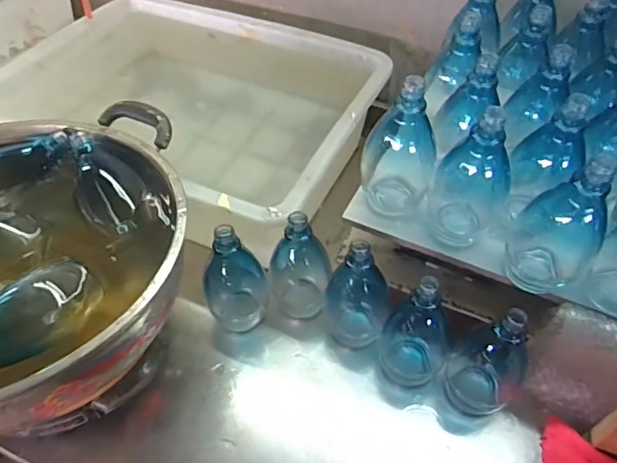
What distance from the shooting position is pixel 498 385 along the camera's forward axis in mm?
505

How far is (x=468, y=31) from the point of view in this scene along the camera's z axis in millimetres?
503

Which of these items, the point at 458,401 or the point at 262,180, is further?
the point at 262,180

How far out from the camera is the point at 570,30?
0.563m

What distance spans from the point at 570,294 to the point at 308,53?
0.500 metres

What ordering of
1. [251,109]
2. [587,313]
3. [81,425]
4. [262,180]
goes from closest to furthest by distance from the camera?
[587,313] → [81,425] → [262,180] → [251,109]

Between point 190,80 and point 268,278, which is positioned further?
point 190,80

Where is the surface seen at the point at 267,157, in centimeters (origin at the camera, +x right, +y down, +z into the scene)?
(-5.9, -10.7, 71.9)

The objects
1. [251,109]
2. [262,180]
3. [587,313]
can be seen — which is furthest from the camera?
[251,109]

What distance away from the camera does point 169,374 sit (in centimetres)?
53.8

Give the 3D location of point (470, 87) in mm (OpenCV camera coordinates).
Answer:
(158, -138, 468)

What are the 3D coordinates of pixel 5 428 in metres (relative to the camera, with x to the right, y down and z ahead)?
(-0.223, 0.146, 0.350)

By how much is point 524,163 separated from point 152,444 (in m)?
0.478

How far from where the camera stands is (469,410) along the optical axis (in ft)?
1.634

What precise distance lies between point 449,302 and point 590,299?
0.140 metres

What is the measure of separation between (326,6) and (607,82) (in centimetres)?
46.7

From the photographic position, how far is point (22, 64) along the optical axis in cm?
70.8

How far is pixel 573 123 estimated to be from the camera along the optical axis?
0.417 metres

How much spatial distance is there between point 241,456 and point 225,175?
0.389 meters

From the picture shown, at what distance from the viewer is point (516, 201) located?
0.495 m

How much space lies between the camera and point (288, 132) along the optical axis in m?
0.741

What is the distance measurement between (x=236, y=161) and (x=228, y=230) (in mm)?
250

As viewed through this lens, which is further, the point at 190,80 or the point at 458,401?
the point at 190,80
